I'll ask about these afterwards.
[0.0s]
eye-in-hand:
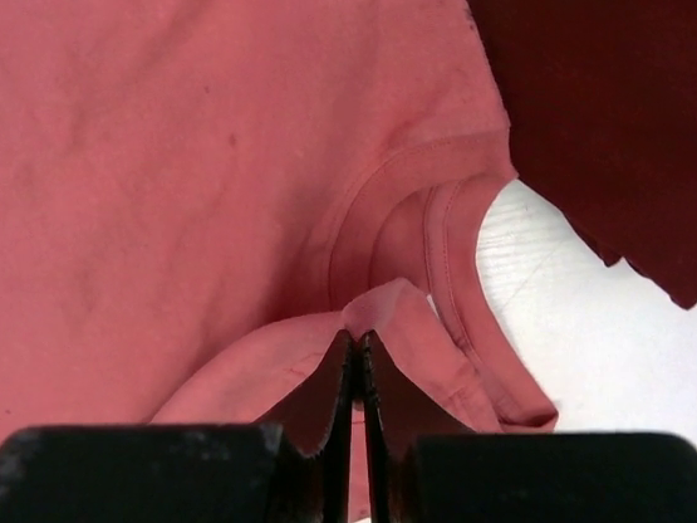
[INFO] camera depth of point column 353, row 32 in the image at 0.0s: 196 millimeters
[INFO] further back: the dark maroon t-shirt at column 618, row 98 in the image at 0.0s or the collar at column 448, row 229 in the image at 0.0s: the collar
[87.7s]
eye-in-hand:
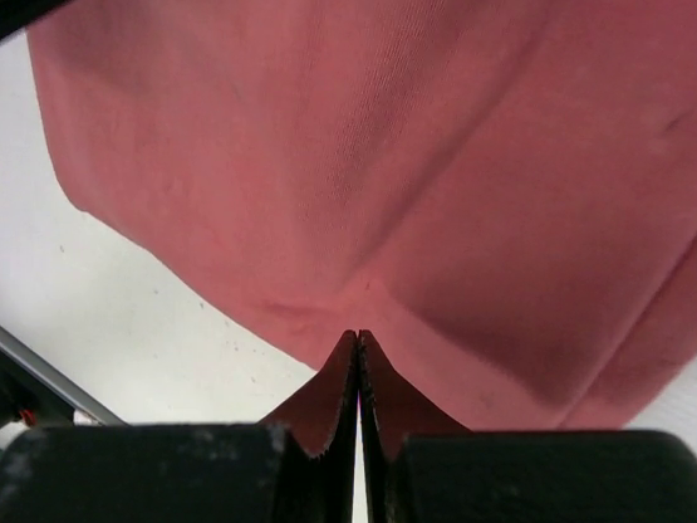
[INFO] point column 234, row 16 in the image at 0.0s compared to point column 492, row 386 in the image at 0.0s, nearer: point column 234, row 16 in the image at 0.0s
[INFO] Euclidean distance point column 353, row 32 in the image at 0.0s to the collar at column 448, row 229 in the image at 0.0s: 94 millimeters
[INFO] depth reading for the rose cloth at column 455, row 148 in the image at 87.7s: 129 millimeters
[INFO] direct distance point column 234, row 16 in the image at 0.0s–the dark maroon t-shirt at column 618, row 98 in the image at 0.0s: 153 millimeters
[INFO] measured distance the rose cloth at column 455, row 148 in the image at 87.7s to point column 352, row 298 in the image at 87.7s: 67 millimeters
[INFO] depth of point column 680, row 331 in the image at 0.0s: 261 millimeters
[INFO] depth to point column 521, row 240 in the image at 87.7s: 131 millimeters
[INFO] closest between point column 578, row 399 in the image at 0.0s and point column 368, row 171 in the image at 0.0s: point column 368, row 171 in the image at 0.0s
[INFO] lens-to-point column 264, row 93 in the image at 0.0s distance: 215 millimeters
